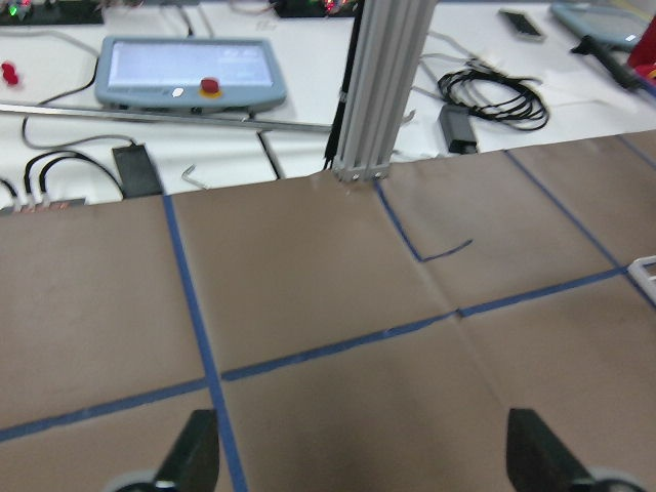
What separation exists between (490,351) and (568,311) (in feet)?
0.388

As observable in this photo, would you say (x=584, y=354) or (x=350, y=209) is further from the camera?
(x=350, y=209)

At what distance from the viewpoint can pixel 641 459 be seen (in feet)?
1.371

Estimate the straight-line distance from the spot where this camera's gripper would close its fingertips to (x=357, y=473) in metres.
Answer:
0.244

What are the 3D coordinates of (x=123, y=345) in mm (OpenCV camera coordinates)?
(-179, 85, 411)

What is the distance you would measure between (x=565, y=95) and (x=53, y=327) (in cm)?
104.2

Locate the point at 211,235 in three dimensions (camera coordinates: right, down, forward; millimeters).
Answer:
(-127, -14, 507)

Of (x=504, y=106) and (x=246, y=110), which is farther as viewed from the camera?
(x=504, y=106)

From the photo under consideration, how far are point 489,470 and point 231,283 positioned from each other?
285mm

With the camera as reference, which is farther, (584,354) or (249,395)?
(584,354)

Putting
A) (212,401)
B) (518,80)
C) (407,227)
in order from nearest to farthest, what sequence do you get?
(212,401) → (407,227) → (518,80)

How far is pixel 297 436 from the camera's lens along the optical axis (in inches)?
15.12

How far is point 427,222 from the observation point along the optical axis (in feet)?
1.881

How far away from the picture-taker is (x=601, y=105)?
102.3 cm

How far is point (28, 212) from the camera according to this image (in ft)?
1.600

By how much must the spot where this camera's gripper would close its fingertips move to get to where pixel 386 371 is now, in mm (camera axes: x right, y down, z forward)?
(39, 56, 274)

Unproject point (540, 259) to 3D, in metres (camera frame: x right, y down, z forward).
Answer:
(0.249, 0.014, 0.563)

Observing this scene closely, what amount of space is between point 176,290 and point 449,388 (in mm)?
271

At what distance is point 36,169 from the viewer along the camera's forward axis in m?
0.623

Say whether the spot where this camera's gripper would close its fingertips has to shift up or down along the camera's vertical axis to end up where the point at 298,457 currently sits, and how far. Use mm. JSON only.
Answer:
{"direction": "down", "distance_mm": 107}

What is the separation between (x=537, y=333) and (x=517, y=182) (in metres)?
0.245

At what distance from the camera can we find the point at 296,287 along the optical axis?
48.0cm

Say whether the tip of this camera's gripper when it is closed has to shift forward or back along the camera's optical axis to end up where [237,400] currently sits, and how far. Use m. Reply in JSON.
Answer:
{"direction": "forward", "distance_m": 0.236}

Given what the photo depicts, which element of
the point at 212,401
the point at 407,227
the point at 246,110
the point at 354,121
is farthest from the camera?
the point at 246,110

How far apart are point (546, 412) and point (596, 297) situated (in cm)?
17.3

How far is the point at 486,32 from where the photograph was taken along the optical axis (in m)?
1.191

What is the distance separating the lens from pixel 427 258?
1.752 ft
